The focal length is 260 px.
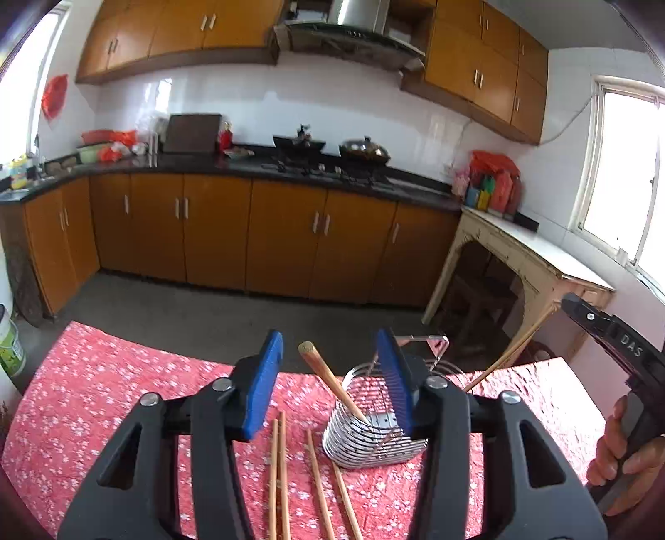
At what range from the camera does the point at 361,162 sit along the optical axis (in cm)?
139.0

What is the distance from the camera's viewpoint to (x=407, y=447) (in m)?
0.23

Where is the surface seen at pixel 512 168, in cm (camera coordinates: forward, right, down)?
(156.0, 144.8, -81.6)

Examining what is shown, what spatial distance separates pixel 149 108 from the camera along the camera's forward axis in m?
1.29

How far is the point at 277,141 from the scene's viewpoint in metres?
1.30

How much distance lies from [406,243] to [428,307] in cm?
47.2

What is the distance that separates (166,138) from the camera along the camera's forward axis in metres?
1.36

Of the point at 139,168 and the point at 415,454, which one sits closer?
the point at 415,454

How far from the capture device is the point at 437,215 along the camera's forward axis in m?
1.35

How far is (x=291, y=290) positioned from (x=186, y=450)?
1293mm

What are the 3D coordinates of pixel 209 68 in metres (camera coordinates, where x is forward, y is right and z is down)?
(1.238, -0.871, -1.432)

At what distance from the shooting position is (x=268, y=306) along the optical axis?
1481 millimetres

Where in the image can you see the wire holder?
[370,432]

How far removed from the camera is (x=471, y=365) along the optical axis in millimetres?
1248

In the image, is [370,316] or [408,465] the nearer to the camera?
[408,465]

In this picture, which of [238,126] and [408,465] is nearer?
[408,465]

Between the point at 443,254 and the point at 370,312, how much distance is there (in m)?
0.59

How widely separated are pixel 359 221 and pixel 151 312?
127.1cm

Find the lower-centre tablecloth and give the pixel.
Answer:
(104,395)
